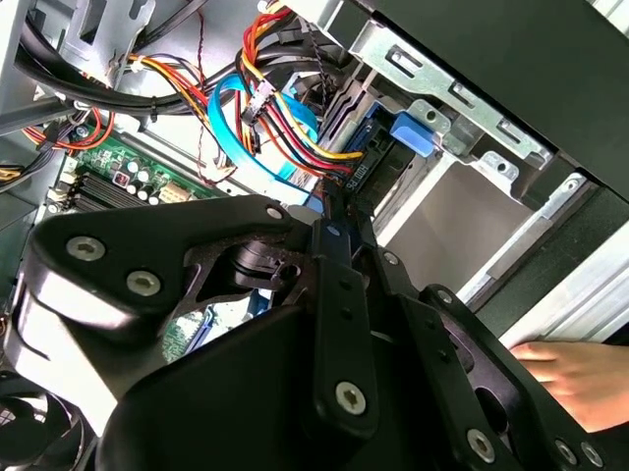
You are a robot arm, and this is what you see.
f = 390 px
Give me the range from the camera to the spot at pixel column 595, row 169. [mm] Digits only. 138
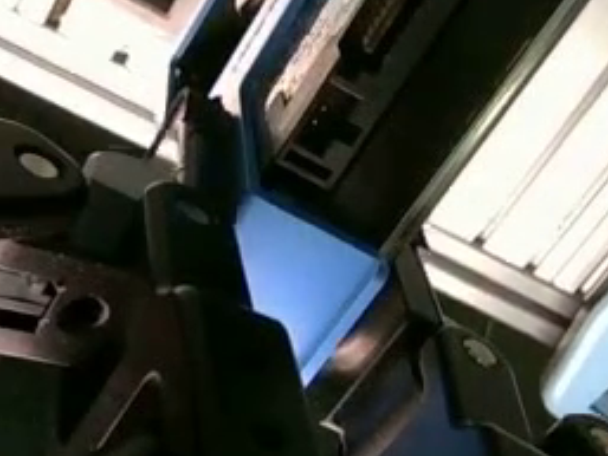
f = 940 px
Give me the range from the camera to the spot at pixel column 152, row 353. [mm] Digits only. 95
